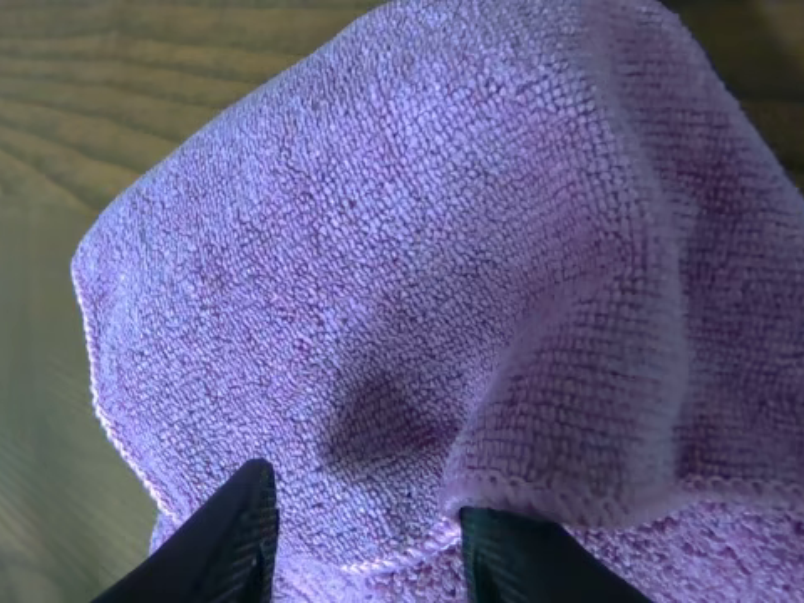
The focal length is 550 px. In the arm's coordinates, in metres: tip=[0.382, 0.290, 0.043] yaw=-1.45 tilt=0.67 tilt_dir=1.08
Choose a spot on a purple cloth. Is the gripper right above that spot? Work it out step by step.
Purple cloth: pixel (473, 283)
Where the gripper would land: (411, 466)
Gap right in the image ~ 0.011 m
Gap up in the image ~ 0.037 m
Image right, in the arm's axes = (cos(yaw), sin(yaw)) = (cos(-1.45), sin(-1.45)) = (0.121, -0.993)
Image up, in the arm's axes = (-sin(yaw), cos(yaw)) = (0.993, 0.121)
Move = gap right * image right + gap up * image up = 0.011 * (0.121, -0.993) + 0.037 * (0.993, 0.121) = (0.038, -0.006) m
Target = tip + move = (0.382, 0.290) + (0.038, -0.006) = (0.420, 0.284) m
Length of the move = sqrt(0.038**2 + (-0.006)**2) = 0.038 m
Lined up (within 0.02 m)? 0.038 >= 0.02, so no
